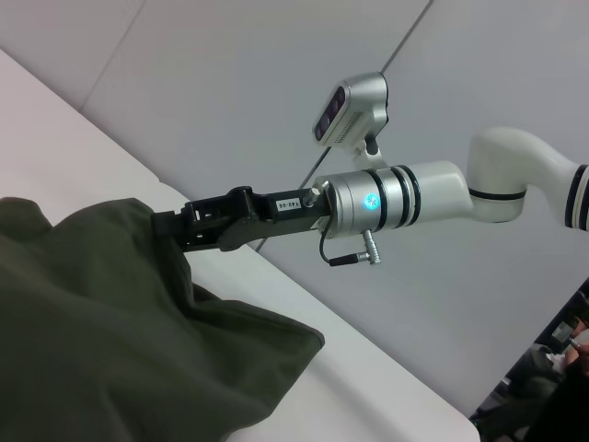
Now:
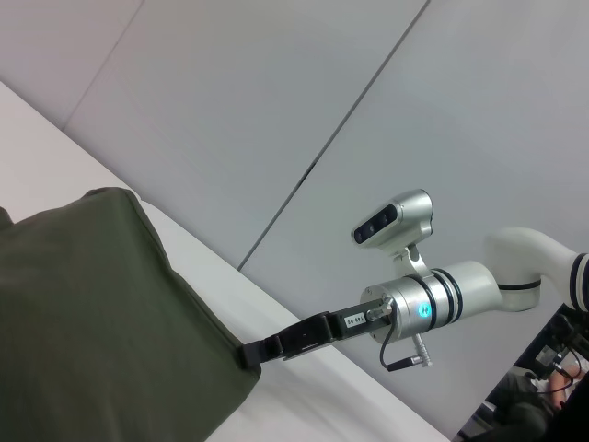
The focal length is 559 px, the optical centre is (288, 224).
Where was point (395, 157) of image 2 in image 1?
[413, 134]
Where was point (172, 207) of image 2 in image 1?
[188, 186]
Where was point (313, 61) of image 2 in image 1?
[329, 35]
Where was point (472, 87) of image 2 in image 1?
[493, 61]
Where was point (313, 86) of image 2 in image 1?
[329, 61]
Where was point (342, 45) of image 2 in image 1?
[359, 19]
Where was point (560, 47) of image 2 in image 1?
[584, 19]
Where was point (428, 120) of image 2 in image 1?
[447, 95]
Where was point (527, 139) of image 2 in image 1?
[550, 114]
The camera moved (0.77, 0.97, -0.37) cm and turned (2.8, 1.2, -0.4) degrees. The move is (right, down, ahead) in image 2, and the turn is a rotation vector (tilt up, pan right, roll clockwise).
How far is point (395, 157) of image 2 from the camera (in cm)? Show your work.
In image 1: (413, 134)
Lens distortion: small
Without the rotation = (413, 134) rotated by (-2.8, -1.2, 0.4) degrees = (401, 163)
Disparity in x = 401 - 395 = 6 px, too small to triangulate
Depth: about 81.1 cm
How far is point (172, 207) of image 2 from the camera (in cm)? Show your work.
In image 1: (188, 186)
Lens distortion: small
Without the rotation = (188, 186) rotated by (-2.8, -1.2, 0.4) degrees = (176, 213)
Disparity in y = 213 - 207 = 6 px, too small to triangulate
Depth: about 89.1 cm
